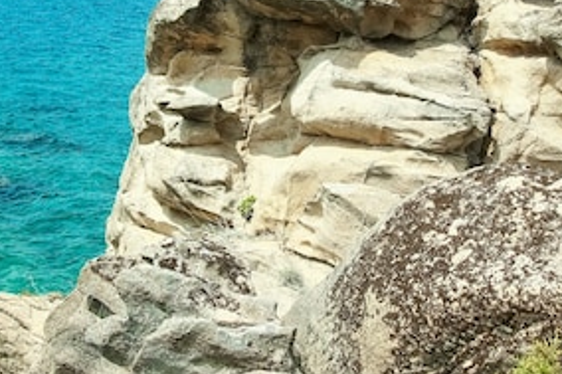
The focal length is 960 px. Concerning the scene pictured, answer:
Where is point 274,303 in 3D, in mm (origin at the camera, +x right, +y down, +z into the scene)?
(-83, 1399, 11830)

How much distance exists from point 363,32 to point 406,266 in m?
7.83

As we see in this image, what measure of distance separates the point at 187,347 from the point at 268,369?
85 cm

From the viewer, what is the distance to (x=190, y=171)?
58.6 feet

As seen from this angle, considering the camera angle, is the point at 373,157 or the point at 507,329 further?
the point at 373,157

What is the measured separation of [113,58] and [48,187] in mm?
31332

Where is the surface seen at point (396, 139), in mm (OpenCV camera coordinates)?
(1826, -752, 15184)

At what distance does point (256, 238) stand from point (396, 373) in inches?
279

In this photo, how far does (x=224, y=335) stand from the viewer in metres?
10.0

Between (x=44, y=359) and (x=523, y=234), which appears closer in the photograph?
(x=523, y=234)

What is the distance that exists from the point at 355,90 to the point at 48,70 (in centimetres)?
5338

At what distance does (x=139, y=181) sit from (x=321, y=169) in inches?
197

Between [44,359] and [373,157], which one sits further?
[373,157]

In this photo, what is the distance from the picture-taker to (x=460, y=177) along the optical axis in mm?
10425

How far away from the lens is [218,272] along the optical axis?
12.7m

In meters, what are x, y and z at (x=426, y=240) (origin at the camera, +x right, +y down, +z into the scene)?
(1.46, 0.53, 9.73)

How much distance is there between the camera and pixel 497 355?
8801mm

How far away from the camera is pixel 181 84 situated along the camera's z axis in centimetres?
1889

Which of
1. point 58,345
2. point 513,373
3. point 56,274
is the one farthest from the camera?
point 56,274

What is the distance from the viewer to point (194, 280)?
1170 cm

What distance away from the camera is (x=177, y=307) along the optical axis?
1137 centimetres

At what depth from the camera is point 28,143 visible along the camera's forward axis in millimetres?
47107

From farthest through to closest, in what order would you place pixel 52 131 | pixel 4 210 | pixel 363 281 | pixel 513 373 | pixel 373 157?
1. pixel 52 131
2. pixel 4 210
3. pixel 373 157
4. pixel 363 281
5. pixel 513 373
